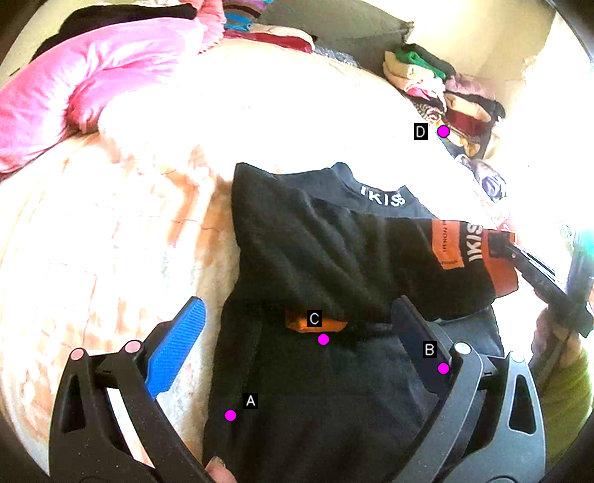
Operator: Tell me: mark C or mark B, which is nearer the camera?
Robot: Mark B is the nearer one.
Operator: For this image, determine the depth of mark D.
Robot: It's roughly 124.4 cm from the lens.
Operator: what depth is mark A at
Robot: I'd say 11.8 cm.
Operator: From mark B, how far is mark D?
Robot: roughly 173.4 cm
